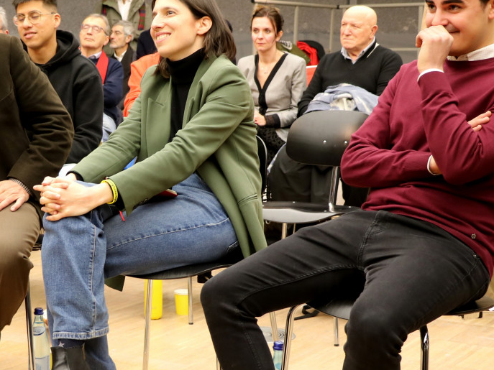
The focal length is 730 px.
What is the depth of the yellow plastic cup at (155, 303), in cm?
315.0
